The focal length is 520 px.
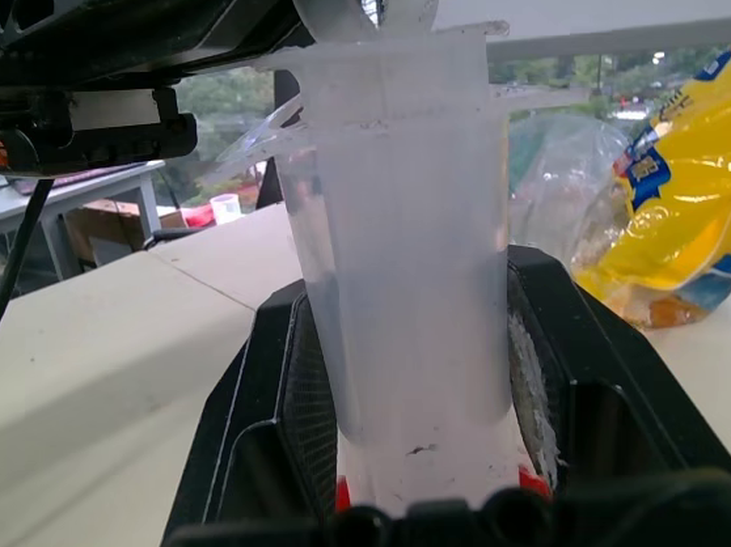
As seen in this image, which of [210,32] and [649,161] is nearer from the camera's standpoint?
[210,32]

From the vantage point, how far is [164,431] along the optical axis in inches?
12.24

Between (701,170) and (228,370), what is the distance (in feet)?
1.084

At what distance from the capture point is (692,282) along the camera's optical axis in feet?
1.119

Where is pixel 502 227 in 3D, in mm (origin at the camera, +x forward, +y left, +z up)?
(78, -21, 7)

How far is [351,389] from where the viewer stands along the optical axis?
0.085m

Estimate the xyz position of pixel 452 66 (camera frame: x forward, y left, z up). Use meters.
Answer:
(0.069, -0.012, 0.028)

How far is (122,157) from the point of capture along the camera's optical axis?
107 millimetres

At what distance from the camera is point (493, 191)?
0.075 metres

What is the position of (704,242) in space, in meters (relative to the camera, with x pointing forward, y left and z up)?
(0.315, -0.206, 0.019)

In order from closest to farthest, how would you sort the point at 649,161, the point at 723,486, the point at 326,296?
the point at 723,486
the point at 326,296
the point at 649,161

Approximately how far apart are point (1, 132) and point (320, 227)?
7.1 centimetres

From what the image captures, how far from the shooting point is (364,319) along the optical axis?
0.258ft

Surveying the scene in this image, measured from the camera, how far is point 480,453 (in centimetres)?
9.0

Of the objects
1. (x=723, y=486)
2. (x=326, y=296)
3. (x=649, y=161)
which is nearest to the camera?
(x=723, y=486)

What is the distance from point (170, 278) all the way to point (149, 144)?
449 millimetres

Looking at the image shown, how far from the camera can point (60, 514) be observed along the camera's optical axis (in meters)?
0.256

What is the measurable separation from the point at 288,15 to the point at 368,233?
1.27 inches

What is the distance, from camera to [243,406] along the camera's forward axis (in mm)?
65

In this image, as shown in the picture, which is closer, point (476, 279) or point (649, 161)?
point (476, 279)

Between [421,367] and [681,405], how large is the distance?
0.114ft

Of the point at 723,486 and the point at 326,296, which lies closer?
the point at 723,486

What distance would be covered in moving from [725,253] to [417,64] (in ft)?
1.099
